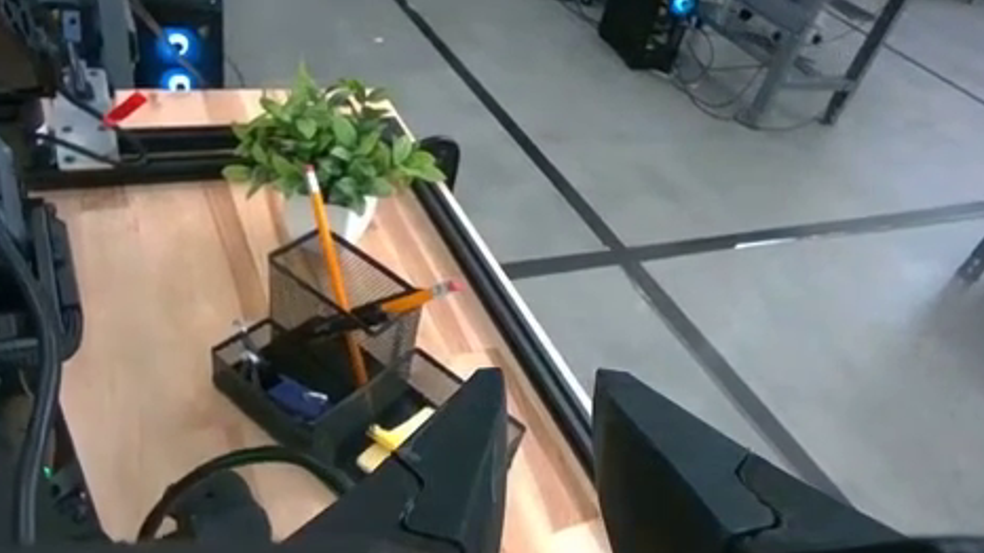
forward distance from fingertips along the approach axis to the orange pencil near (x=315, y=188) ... 41.8 cm
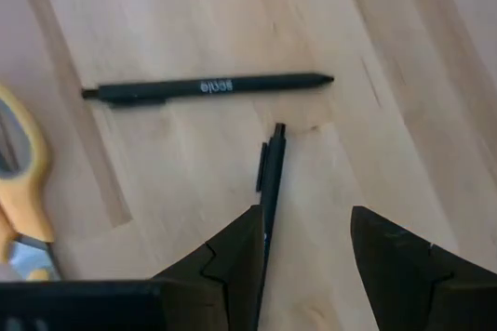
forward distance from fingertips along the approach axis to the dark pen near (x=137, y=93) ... 7.3 cm
